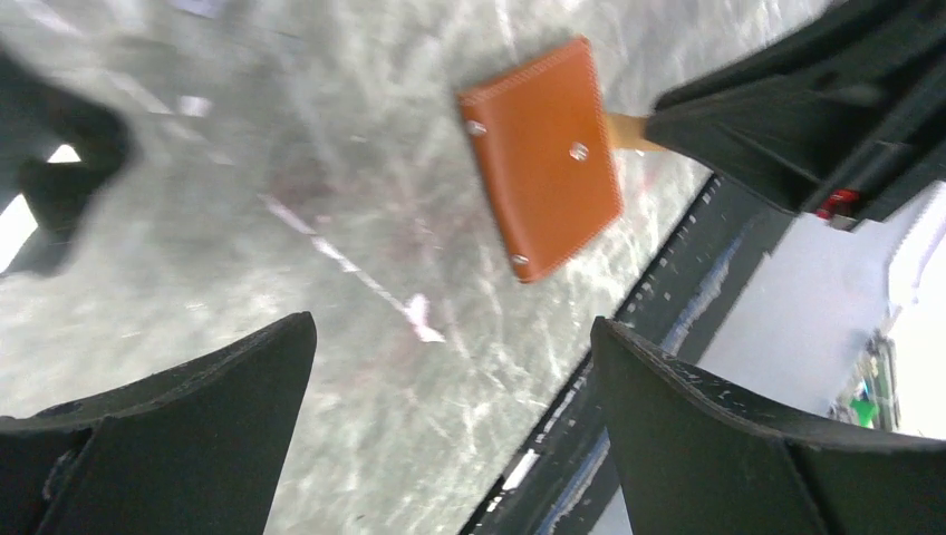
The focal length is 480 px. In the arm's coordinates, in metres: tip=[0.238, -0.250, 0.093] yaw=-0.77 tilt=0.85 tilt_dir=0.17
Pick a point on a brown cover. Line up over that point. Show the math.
Brown cover: at (533, 116)
Spot straight below the gripper: (356, 273)
Gap right in the picture ≈ 0.087 m
Gap up in the picture ≈ 0.070 m
Picture right, in the arm's axes = (cos(yaw), sin(yaw)) = (cos(-0.77), sin(-0.77)) = (0.718, -0.696)
Picture up, in the arm's axes = (-sin(yaw), cos(yaw)) = (0.696, 0.718)
Move = gap right * picture right + gap up * picture up = 0.087 * (0.718, -0.696) + 0.070 * (0.696, 0.718) = (0.111, -0.010) m
Target = tip + move = (0.238, -0.250) + (0.111, -0.010) = (0.349, -0.260) m
Distance to move = sqrt(0.111^2 + (-0.010)^2) = 0.111 m
Already lined up (within 0.02 m)? 0.111 >= 0.02, so no
